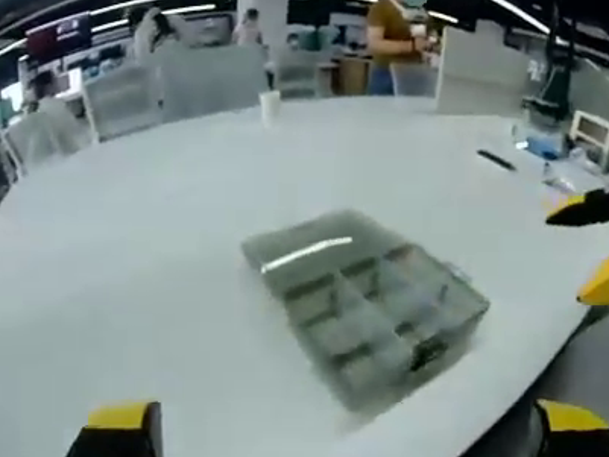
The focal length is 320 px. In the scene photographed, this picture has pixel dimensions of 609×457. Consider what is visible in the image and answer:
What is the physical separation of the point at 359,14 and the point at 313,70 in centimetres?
242.6

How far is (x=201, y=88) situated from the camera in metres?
1.199

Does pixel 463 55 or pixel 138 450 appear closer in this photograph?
pixel 138 450

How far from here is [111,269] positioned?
1.301ft

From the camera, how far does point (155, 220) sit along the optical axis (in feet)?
1.621

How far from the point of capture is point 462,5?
3.852m

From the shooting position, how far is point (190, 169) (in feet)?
2.197

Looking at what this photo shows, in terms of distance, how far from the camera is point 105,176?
27.27 inches

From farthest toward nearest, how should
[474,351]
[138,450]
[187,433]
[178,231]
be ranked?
1. [178,231]
2. [474,351]
3. [187,433]
4. [138,450]

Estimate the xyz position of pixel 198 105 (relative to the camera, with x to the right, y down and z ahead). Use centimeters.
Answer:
(-44.5, -51.5, 122.0)

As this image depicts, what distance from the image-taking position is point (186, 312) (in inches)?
13.05

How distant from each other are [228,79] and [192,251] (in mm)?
1066

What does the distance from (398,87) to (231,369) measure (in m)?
1.597

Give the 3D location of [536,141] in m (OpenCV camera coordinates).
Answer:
(0.800, -0.339, 0.896)

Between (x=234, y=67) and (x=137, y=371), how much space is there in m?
1.273

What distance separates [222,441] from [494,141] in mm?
1077

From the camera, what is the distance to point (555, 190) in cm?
61.7

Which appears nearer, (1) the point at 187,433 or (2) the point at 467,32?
(1) the point at 187,433

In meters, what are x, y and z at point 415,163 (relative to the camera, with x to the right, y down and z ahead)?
(0.240, -0.149, 0.675)

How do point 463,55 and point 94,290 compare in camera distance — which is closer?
point 94,290

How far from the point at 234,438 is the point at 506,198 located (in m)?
0.622

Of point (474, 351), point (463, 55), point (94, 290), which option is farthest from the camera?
point (463, 55)

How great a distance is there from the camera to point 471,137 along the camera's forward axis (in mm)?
908
